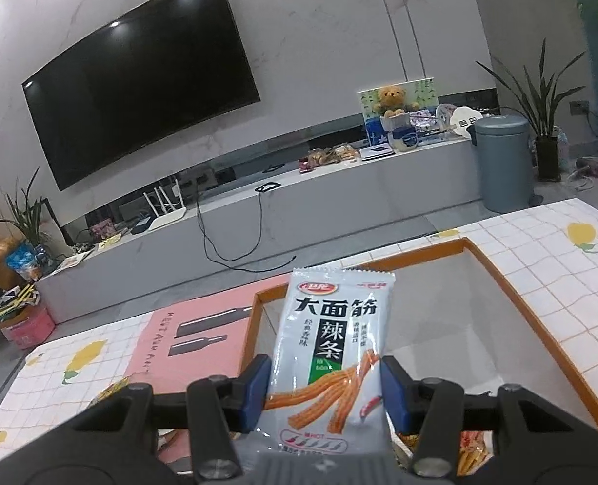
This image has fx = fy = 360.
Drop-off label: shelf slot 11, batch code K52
**How much distance separates the camera from the upright white spicy-strip packet at column 332, row 348?**
Depth: 0.4 ft.

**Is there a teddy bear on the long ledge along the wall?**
Yes, there is a teddy bear on the ledge.

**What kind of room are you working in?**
A living room

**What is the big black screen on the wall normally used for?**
Watching TV shows and videos

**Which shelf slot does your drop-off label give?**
The label gives shelf slot 11.

**So is the point at column 546, row 333 further from the camera than 0.9 ft, would you say? (Y/N)**
N.

